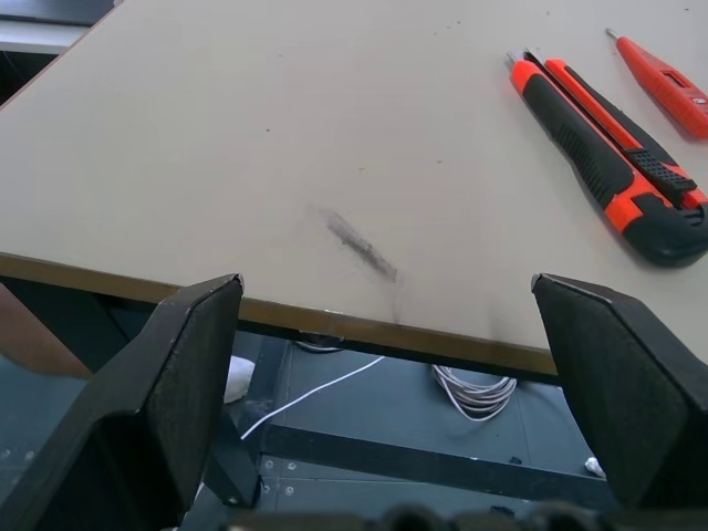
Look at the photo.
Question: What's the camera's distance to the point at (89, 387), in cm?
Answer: 6 centimetres

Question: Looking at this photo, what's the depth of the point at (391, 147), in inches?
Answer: 7 inches

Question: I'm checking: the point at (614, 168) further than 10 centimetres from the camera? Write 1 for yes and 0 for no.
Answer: 1

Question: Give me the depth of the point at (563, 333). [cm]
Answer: 9 centimetres

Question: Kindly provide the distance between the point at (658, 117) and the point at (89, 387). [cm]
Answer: 26 centimetres

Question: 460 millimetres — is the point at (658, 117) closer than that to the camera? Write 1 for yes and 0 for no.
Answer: 1

